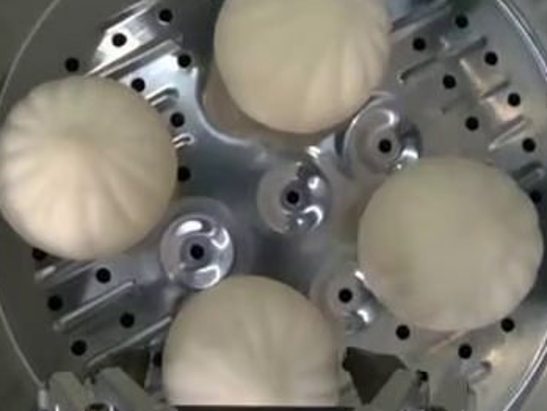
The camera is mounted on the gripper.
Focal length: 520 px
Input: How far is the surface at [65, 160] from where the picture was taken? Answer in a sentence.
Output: Its depth is about 0.188 metres.
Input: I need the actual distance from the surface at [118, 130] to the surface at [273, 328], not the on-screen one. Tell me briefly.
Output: Straight line: 0.104 metres.
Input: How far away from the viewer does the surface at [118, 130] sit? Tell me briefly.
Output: About 0.196 metres.
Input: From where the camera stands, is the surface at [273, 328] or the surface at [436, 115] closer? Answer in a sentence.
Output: It looks like the surface at [273, 328] is nearer.
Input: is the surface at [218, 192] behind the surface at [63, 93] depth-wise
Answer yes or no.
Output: Yes.
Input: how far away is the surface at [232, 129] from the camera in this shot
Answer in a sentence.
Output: It's 0.242 metres away.
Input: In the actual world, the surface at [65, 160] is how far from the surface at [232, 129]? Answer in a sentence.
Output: My estimate is 0.081 metres.
